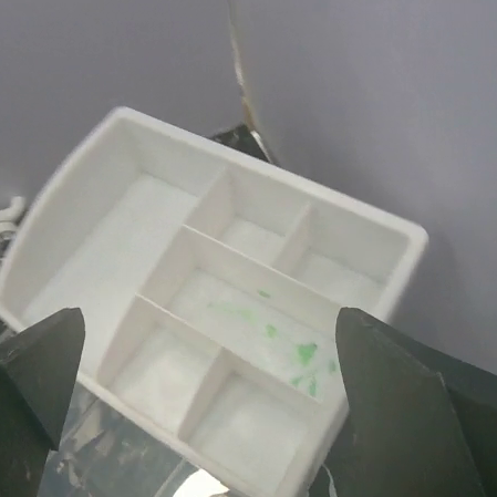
approach-axis distance from the gripper tips to the white organizer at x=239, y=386 (centimetres):
5
sideways move to the white organizer (centimetres):
2 to the right
